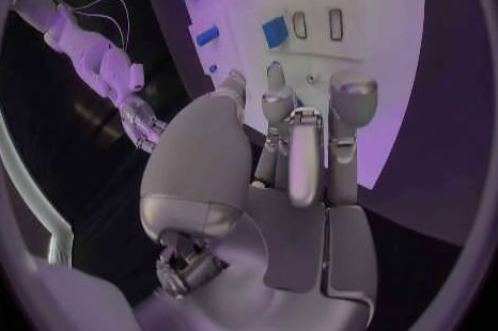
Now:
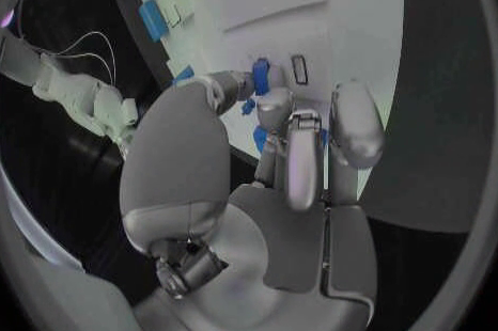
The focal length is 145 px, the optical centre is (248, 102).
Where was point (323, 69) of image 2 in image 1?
[358, 25]
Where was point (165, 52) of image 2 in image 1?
[188, 16]
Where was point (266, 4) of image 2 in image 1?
out of view
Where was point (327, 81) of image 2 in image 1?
[361, 38]
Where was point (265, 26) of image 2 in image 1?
out of view
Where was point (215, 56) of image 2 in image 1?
[246, 14]
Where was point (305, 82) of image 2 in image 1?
[339, 38]
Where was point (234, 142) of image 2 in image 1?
[246, 120]
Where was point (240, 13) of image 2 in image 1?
out of view
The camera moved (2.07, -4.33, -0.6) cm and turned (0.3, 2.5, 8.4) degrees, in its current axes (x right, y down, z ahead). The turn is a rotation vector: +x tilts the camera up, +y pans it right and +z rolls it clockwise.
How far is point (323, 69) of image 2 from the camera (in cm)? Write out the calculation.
Match in image 1: (358, 25)
Lens distortion: too large to triangulate
Depth by eye ≈ 10.4 cm
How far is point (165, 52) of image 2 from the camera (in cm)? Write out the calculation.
Match in image 1: (188, 16)
Lens distortion: too large to triangulate
Depth by eye ≈ 30.8 cm
